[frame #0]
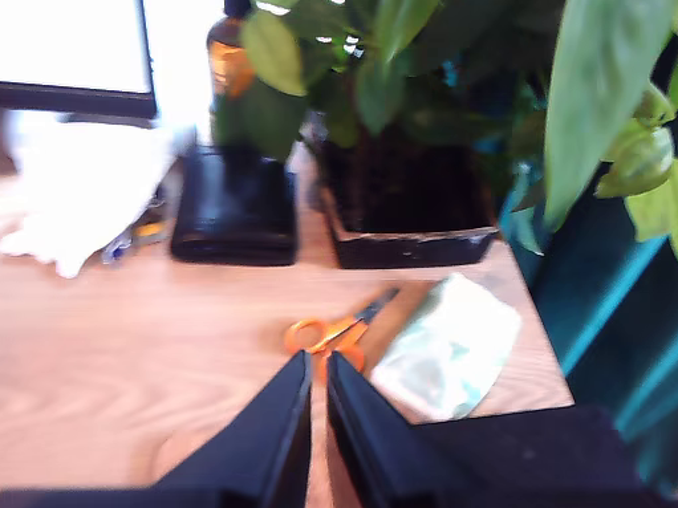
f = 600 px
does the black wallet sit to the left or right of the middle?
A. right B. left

B

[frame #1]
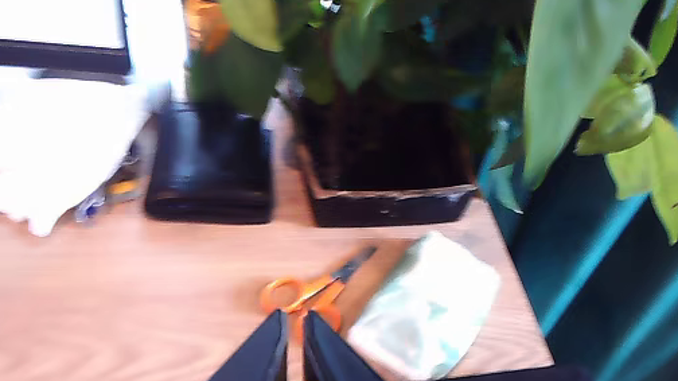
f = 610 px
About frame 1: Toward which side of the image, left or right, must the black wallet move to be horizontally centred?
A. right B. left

A

